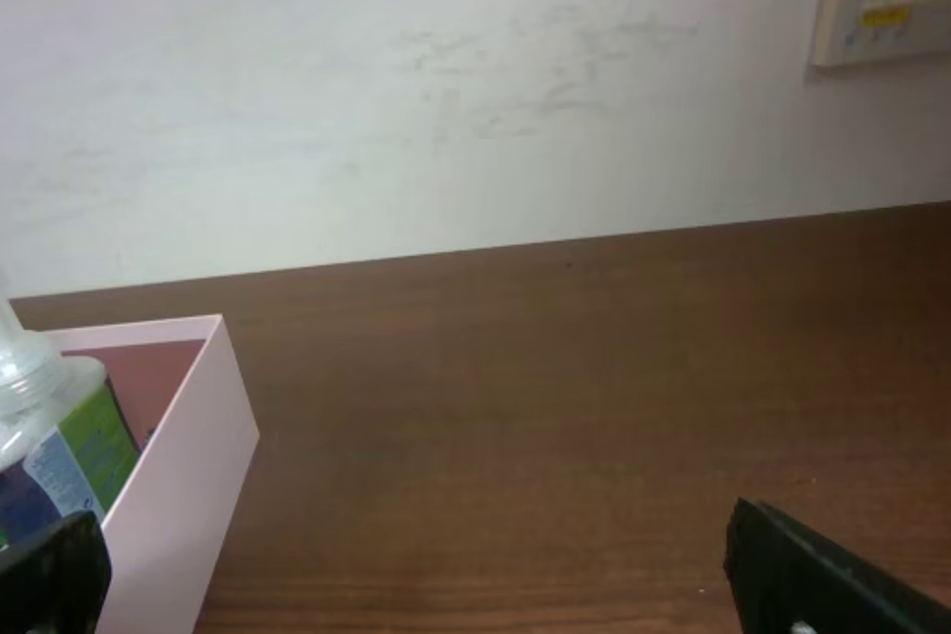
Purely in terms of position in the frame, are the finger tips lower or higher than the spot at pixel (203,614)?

higher

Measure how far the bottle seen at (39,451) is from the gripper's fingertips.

0.223 m

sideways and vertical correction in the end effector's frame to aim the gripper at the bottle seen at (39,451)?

left 0.154 m, then down 0.086 m

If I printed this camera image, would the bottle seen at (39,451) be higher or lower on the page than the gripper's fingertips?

higher

